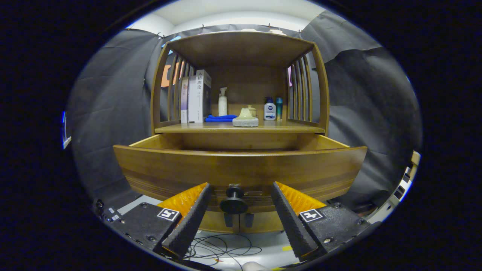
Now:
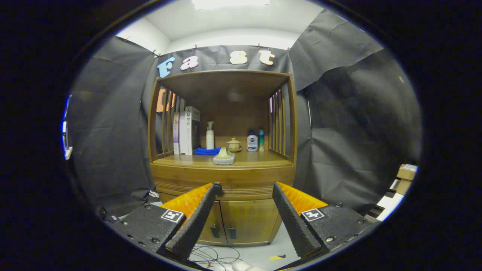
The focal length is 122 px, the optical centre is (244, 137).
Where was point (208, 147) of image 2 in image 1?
[220, 115]
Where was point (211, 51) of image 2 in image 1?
[220, 28]
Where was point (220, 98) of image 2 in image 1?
[234, 66]
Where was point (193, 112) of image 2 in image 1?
[205, 76]
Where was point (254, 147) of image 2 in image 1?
[272, 116]
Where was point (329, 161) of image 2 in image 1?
[345, 140]
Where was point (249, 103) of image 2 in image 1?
[266, 72]
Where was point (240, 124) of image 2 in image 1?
[256, 92]
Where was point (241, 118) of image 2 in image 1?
[257, 86]
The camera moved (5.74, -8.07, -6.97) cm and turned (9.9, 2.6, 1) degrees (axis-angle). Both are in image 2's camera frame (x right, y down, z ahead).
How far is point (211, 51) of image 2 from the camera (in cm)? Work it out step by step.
In image 1: (220, 28)
Lens distortion: too large to triangulate
Estimated depth ≈ 99.5 cm
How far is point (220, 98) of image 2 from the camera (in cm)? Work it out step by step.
In image 1: (234, 66)
Lens distortion: too large to triangulate
Estimated depth ≈ 70.5 cm
